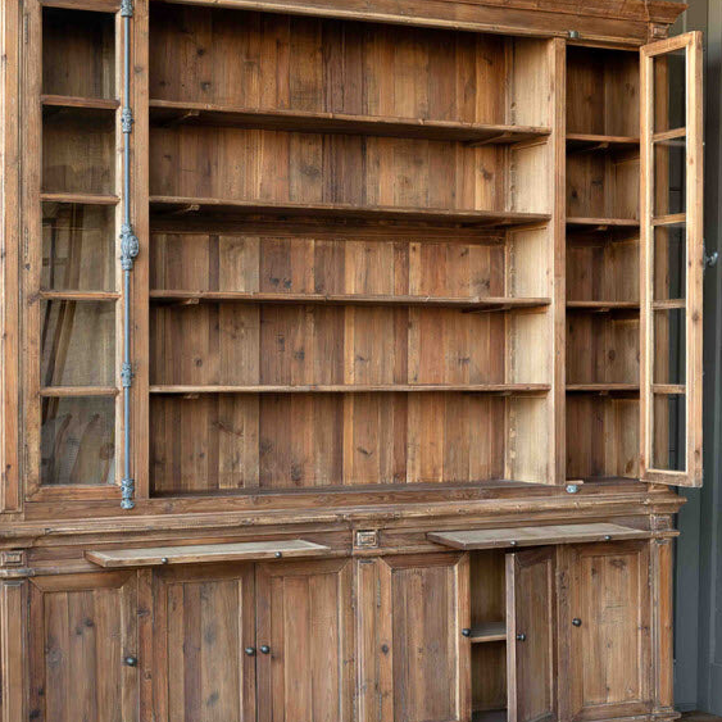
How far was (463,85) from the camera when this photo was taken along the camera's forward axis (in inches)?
212

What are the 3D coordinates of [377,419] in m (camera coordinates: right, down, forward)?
(0.07, 0.24, 5.30)

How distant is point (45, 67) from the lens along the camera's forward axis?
4498 mm

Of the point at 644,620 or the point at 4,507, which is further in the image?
the point at 644,620

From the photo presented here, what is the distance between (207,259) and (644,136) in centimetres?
180

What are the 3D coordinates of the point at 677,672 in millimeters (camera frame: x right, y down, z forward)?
(1444, 1421, 5982)

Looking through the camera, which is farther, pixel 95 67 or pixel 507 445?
pixel 507 445

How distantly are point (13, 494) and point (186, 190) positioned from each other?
1.33 m

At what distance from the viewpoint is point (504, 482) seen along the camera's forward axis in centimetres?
533

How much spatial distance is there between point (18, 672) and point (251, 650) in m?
0.81

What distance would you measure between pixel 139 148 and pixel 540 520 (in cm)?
208

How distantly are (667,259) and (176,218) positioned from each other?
6.43 feet

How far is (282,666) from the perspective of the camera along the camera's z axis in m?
4.71

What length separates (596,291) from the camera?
5.60m

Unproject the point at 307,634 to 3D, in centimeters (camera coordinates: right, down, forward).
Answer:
(-19, 99, 474)

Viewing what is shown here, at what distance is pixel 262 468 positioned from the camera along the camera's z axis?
16.8 feet

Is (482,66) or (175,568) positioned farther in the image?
(482,66)

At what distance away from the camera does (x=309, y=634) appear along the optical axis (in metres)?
4.75

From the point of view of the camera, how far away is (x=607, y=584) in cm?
522

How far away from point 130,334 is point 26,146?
72 centimetres

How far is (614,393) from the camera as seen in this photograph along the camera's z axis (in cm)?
559
